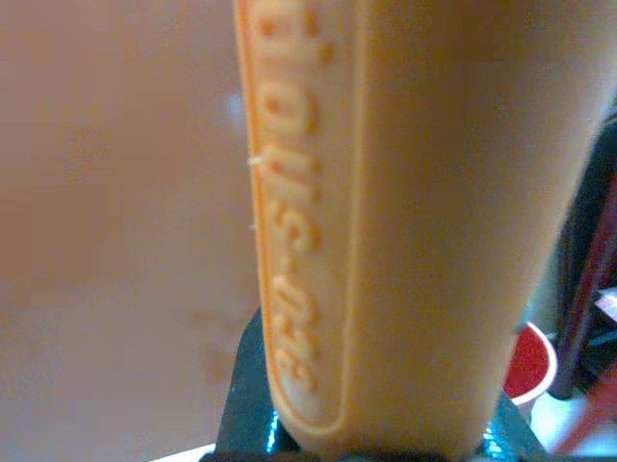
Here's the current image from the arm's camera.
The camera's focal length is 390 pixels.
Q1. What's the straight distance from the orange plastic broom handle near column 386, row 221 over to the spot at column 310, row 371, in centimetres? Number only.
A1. 3

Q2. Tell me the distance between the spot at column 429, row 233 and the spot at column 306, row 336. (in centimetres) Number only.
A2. 3

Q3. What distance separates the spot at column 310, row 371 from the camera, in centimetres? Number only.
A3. 7

